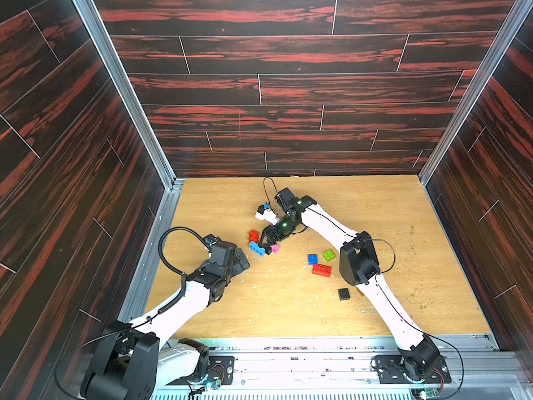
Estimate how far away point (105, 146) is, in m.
0.821
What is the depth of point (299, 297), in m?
0.891
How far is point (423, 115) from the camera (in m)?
0.984
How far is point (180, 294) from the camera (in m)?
0.557
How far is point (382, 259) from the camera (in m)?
0.983
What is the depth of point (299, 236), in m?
1.040
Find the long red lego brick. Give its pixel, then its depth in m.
(320, 270), 0.931 m
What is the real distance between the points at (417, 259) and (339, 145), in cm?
53.2
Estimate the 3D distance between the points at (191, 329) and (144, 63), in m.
0.857
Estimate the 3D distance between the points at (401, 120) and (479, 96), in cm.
25.1
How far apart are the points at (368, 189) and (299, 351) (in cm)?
73.0
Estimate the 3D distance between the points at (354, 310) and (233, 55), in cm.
89.5
